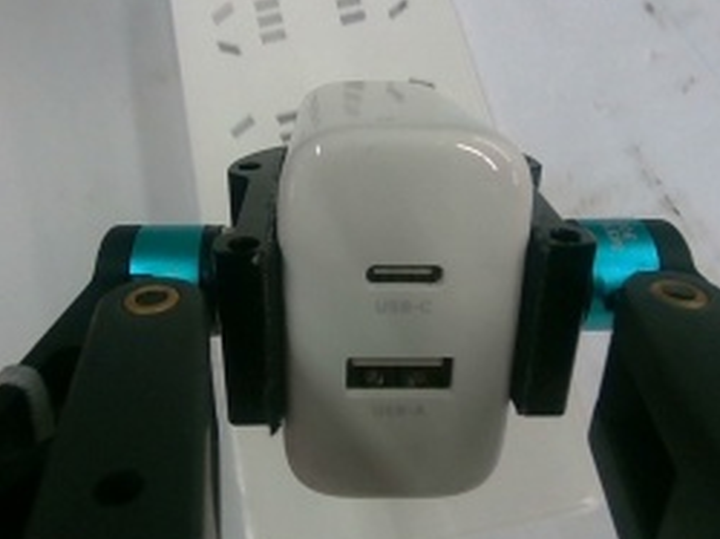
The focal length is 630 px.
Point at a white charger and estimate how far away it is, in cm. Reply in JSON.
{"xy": [407, 183], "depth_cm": 7.8}
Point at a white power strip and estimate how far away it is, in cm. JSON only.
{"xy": [312, 7], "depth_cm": 19.6}
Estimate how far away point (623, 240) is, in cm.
8.8
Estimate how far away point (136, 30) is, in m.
0.24
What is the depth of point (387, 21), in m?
0.19
